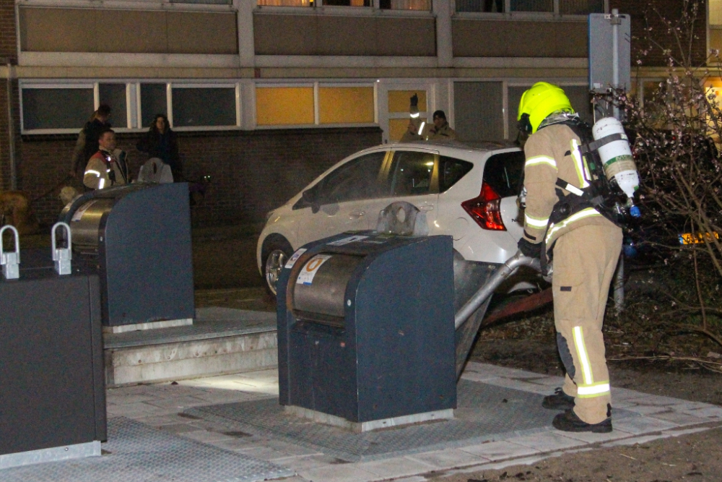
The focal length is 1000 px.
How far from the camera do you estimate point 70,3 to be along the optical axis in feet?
65.0

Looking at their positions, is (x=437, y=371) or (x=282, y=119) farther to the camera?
(x=282, y=119)

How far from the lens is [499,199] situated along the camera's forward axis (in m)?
8.92

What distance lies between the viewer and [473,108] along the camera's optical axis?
79.9 feet

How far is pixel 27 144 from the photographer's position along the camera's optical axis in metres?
19.5

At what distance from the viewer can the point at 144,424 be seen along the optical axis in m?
6.02

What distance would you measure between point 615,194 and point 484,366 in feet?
8.12

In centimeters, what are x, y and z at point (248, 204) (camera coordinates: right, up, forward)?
(-243, 78, 2161)

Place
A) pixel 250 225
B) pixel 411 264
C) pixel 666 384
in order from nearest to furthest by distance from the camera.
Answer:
pixel 411 264 < pixel 666 384 < pixel 250 225

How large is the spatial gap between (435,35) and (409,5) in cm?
92

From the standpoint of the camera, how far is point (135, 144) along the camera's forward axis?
20484mm

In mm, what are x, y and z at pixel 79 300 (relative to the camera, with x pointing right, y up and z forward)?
(-1425, -300, 5090)

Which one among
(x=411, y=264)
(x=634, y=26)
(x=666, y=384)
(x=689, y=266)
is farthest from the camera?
(x=634, y=26)

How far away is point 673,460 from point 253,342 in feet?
11.6

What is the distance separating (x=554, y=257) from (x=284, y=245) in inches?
209

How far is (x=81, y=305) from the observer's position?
5.10 meters

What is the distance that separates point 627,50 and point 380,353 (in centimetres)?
428

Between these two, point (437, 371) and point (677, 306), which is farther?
point (677, 306)

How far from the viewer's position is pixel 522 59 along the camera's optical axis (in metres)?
24.6

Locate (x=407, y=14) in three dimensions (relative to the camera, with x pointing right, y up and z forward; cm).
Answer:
(108, 525, 2325)

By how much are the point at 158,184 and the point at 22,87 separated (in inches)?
502

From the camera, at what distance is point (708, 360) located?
761 centimetres

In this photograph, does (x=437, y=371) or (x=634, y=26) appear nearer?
(x=437, y=371)
